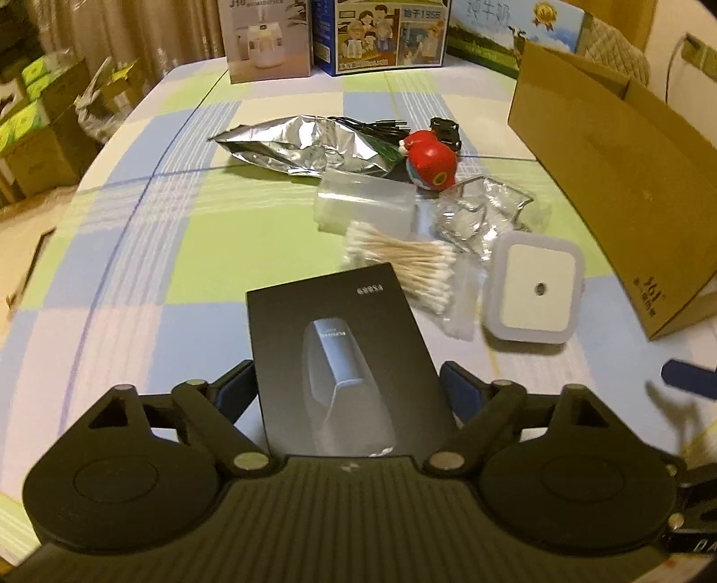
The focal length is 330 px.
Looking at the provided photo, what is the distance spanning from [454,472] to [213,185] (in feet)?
1.025

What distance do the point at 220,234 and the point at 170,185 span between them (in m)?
0.107

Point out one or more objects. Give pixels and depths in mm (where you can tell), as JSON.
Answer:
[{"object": "foil bag", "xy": [305, 144], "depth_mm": 284}, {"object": "black product box", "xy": [341, 359], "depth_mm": 133}, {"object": "clear tube", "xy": [363, 202]}, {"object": "red toy", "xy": [430, 162], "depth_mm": 257}]

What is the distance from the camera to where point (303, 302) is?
6.01 inches

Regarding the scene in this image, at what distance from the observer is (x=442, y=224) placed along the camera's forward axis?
0.247 metres

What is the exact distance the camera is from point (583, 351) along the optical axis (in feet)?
0.625

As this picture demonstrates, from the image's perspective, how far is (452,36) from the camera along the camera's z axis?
1.766ft

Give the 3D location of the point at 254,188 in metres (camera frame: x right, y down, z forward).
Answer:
(-0.088, -0.088, 0.290)

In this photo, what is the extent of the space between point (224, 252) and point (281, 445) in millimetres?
169

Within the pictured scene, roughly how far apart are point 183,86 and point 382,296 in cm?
56.8

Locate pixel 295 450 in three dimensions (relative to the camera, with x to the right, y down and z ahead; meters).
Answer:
(-0.021, 0.062, 0.114)

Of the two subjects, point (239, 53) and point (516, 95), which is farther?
point (239, 53)

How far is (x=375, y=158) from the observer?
0.267 meters

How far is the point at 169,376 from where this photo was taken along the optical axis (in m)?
0.182

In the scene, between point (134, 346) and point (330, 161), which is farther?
point (330, 161)

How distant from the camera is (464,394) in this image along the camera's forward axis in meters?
0.114

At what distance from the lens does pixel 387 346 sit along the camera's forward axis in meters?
0.138

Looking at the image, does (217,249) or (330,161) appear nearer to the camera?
(217,249)
